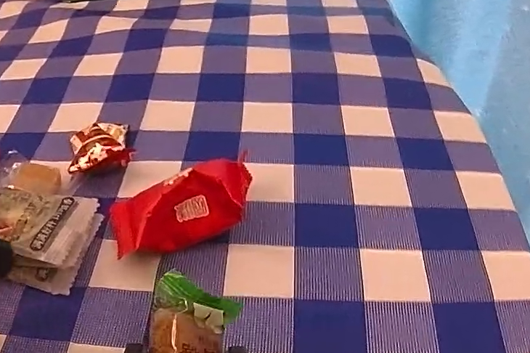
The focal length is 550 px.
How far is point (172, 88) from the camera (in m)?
0.321
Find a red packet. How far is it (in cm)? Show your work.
Location: (196, 203)
Endpoints: (116, 238), (250, 181)
Apparent size = √((250 − 116)² + (238 − 181)²) = 146 px
Real size ≈ 6.0 cm
Distance = focal length × real size ÷ apparent size = 550 × 6.0 ÷ 146 = 22.6 cm
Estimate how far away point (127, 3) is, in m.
0.423
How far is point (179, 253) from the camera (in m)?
0.232
